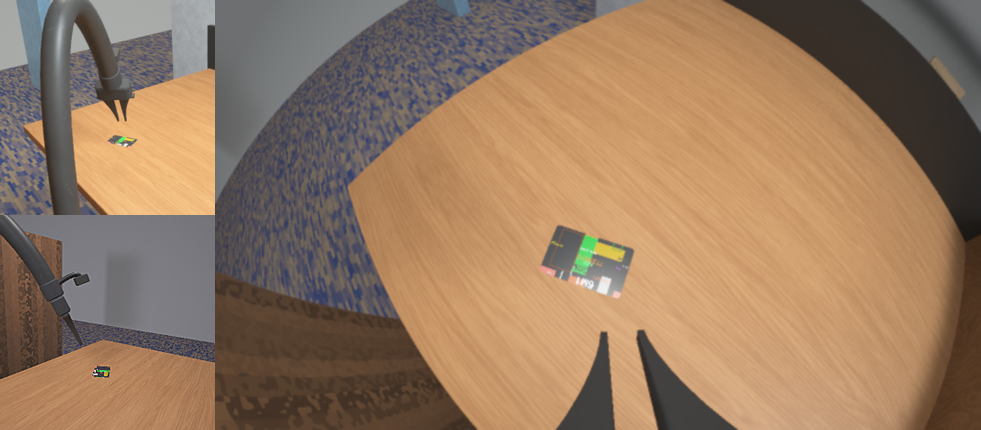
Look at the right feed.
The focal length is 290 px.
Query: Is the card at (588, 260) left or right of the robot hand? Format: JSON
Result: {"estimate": "left"}
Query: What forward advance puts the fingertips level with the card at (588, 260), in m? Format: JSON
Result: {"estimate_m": 0.127}
